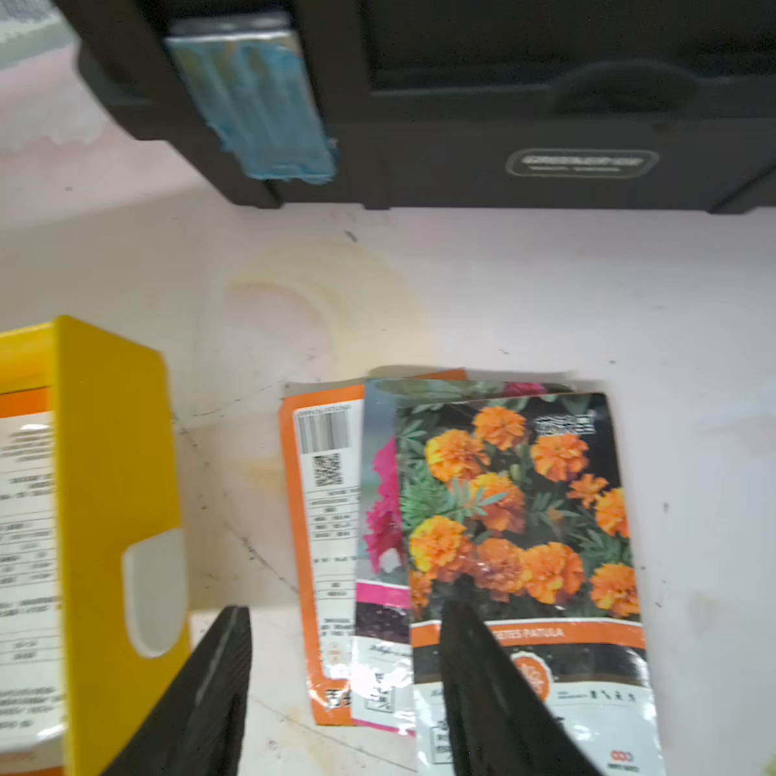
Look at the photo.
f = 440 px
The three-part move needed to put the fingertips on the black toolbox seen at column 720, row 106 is 12.3 cm right, 9.9 cm up and 10.4 cm forward.
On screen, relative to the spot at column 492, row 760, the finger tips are higher.
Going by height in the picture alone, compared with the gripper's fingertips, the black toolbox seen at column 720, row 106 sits higher.
